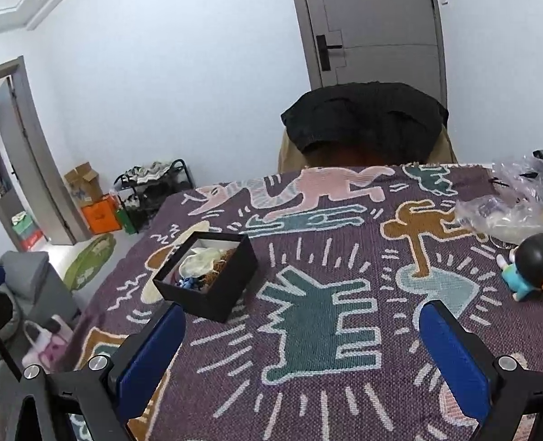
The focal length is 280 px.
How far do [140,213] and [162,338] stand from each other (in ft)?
7.702

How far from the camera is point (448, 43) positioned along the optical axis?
1163 millimetres

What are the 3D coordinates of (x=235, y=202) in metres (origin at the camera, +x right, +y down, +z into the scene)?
(-0.080, -0.039, 0.616)

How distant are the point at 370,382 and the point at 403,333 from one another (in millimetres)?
70

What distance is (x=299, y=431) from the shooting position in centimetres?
20.5

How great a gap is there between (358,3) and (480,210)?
155.8 centimetres

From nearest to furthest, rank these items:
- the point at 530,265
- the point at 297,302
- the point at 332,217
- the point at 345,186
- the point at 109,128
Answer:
1. the point at 530,265
2. the point at 297,302
3. the point at 332,217
4. the point at 345,186
5. the point at 109,128

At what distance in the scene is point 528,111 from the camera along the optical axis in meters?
0.642

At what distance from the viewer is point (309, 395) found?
236 mm

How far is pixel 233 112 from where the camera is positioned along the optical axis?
178.2 centimetres

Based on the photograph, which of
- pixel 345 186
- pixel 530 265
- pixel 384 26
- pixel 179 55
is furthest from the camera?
pixel 179 55

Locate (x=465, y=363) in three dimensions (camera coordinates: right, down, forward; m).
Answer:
(0.059, 0.045, 0.062)

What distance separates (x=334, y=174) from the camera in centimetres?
57.7

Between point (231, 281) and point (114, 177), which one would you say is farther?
point (114, 177)

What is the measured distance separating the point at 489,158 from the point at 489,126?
168 mm

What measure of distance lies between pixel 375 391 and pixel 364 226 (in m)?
0.277

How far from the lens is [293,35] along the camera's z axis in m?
1.432

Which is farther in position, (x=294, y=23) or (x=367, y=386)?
(x=294, y=23)

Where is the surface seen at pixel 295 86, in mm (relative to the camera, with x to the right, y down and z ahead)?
(138, -849, 1617)

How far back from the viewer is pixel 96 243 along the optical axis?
2350 mm

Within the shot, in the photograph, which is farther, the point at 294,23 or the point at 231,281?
the point at 294,23

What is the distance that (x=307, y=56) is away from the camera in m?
1.483

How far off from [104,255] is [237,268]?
2.240m
